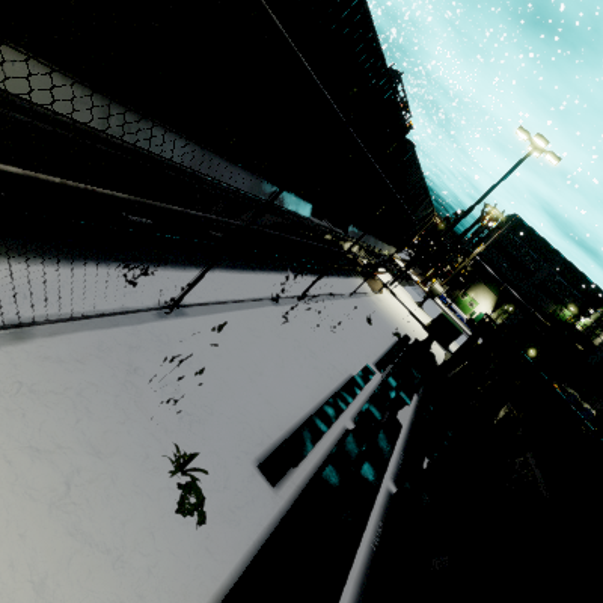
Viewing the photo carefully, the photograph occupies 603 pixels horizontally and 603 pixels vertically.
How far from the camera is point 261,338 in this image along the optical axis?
25.1 ft

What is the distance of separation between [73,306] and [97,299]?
1.13ft

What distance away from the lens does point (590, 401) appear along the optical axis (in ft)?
174

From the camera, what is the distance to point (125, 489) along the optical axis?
3.62m

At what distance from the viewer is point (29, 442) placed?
327 centimetres

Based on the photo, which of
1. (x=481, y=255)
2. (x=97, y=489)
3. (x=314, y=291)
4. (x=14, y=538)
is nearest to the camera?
(x=14, y=538)

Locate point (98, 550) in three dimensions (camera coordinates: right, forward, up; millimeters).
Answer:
(-1276, 3142, -1545)

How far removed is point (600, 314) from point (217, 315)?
224 ft

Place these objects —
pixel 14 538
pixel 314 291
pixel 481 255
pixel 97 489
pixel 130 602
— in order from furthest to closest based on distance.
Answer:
pixel 481 255
pixel 314 291
pixel 97 489
pixel 130 602
pixel 14 538

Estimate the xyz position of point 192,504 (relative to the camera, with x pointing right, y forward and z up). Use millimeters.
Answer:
(-845, 3833, -1531)

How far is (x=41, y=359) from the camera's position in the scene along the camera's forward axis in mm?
3855

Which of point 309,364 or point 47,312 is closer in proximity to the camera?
point 47,312

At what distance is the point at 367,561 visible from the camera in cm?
542

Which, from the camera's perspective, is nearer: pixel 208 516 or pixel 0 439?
pixel 0 439

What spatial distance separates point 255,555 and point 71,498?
1653 millimetres

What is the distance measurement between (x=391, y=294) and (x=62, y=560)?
73.6ft

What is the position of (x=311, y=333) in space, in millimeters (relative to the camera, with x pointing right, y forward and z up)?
(176, 9771, -611)

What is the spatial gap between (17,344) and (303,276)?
888 centimetres

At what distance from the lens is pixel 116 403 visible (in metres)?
4.16

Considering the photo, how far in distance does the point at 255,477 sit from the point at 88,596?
217cm

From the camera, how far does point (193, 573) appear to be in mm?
3585

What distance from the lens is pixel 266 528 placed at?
14.9 ft
